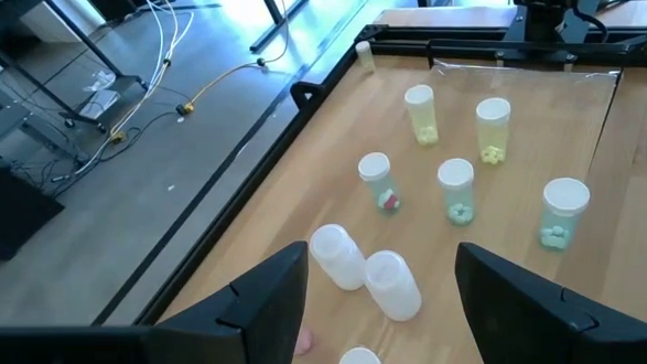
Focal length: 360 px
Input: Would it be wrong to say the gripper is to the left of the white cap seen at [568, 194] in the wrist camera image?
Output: No.
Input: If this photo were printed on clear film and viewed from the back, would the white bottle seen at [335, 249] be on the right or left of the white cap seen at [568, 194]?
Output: Right.
